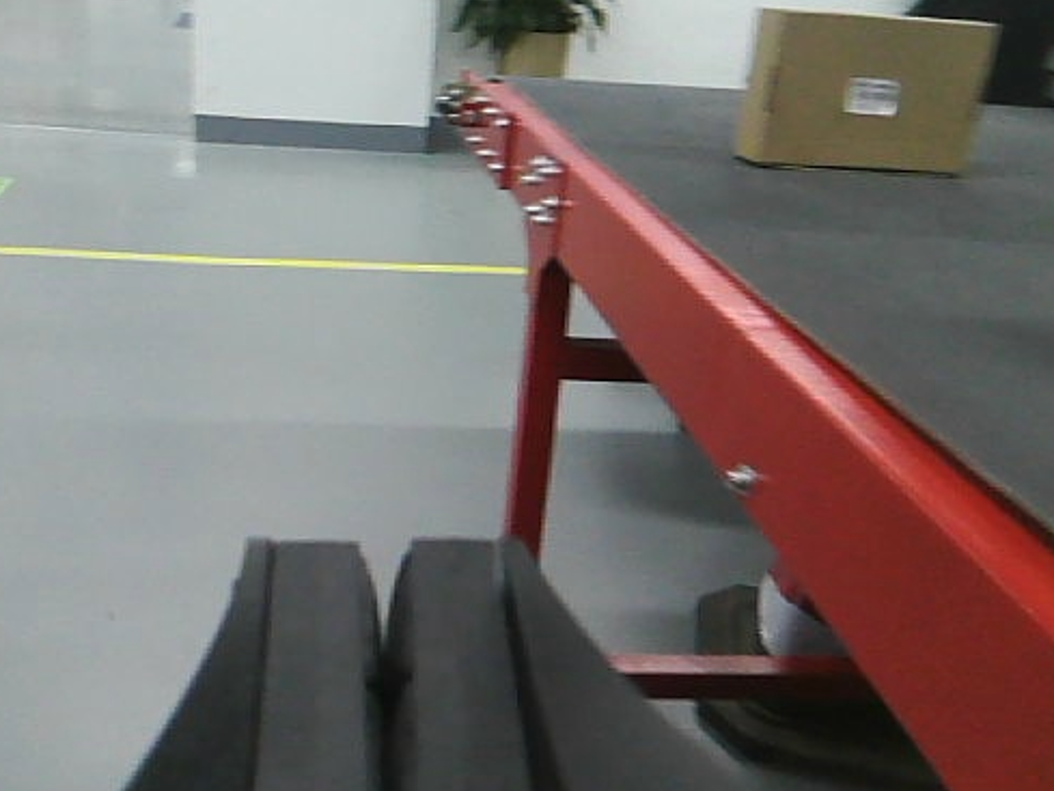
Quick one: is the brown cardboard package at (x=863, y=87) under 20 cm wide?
yes
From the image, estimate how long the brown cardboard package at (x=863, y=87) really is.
21.5 cm
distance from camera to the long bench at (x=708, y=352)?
71.2 cm
